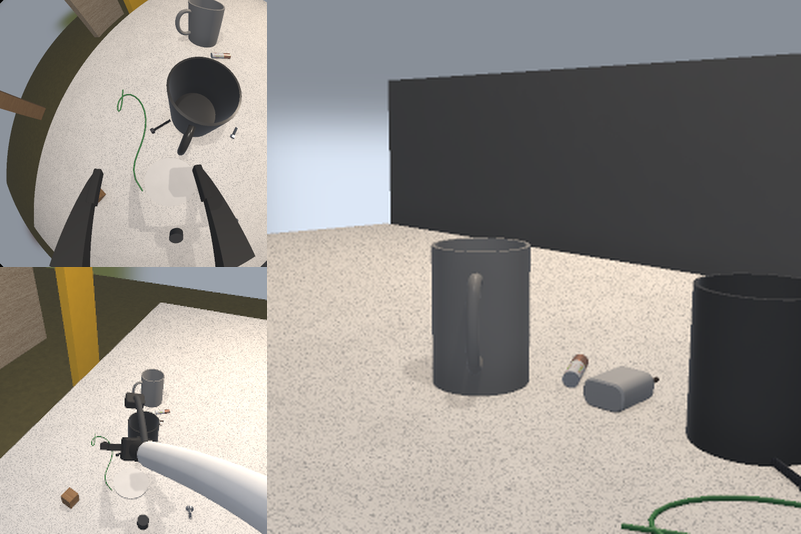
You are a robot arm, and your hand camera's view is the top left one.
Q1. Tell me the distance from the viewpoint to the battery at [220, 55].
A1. 18.8 centimetres

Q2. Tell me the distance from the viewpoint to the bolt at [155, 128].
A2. 22.2 centimetres

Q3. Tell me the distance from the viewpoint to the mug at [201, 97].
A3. 20.2 centimetres

